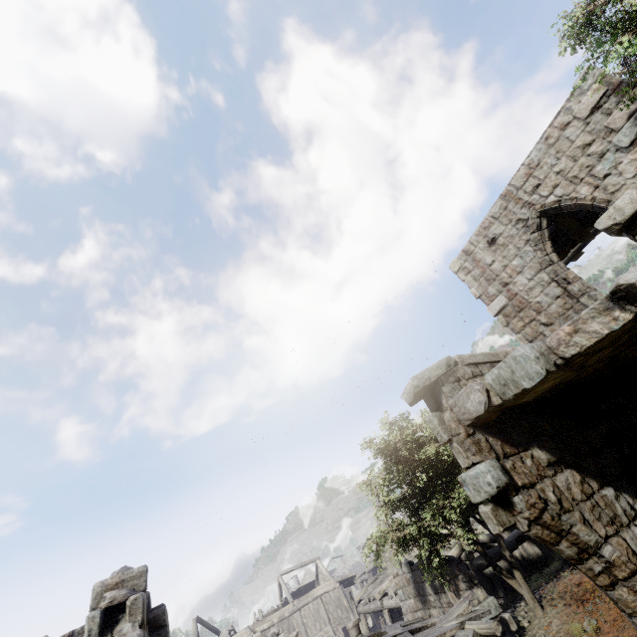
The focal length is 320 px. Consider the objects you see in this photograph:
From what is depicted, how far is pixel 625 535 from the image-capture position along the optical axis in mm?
4156

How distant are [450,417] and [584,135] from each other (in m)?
8.03

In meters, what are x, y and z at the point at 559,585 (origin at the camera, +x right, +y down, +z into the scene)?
(8.09, 8.95, 10.67)

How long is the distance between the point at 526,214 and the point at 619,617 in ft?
36.2

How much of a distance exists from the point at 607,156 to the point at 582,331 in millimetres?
6337

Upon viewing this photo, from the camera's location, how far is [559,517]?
399 centimetres

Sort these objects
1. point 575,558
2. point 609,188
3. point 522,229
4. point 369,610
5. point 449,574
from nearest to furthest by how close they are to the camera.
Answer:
point 575,558, point 609,188, point 522,229, point 449,574, point 369,610

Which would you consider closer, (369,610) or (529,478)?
(529,478)

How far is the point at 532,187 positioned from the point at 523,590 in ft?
42.3

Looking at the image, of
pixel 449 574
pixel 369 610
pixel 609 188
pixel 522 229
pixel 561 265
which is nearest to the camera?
pixel 609 188

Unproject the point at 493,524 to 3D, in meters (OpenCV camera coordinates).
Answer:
(2.23, 2.62, 4.06)

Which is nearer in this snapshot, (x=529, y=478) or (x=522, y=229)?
(x=529, y=478)

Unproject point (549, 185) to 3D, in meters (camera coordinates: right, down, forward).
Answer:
(6.19, -3.55, 8.52)

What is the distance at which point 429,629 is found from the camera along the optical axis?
8.59 metres

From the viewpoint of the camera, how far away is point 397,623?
11.1 metres

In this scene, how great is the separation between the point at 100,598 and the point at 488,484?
615 cm

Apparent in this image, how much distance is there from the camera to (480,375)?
556 centimetres

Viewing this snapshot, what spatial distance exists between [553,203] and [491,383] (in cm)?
672

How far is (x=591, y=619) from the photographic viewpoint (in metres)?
8.80

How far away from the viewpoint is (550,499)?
422cm

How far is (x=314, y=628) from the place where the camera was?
30.7m

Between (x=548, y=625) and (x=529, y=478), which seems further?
(x=548, y=625)

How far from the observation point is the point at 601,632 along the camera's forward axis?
8.23 meters
